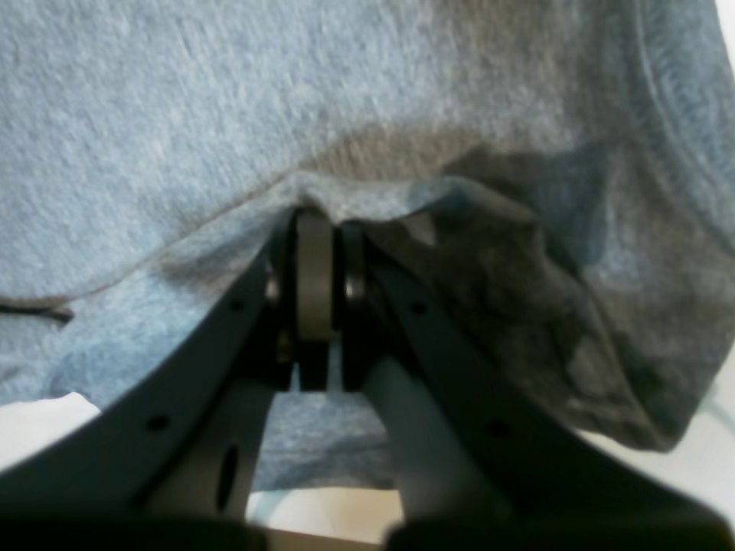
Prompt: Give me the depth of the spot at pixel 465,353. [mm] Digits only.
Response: 72

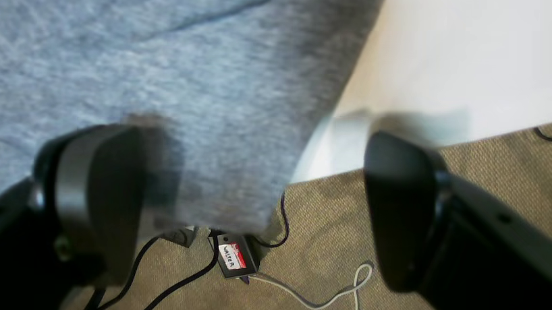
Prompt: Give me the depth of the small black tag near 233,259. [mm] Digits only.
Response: 877

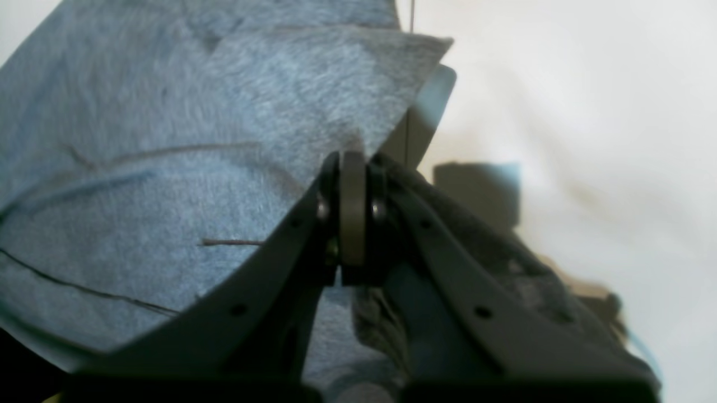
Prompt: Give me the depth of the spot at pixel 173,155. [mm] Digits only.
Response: 200

